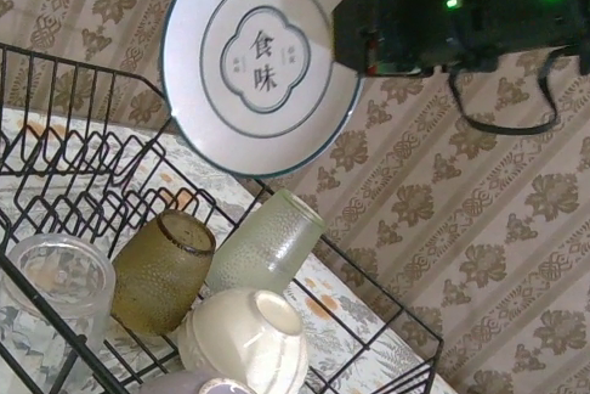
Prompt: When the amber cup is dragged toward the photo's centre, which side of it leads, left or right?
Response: right

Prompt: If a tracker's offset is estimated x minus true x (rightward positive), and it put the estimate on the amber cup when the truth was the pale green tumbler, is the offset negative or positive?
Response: negative

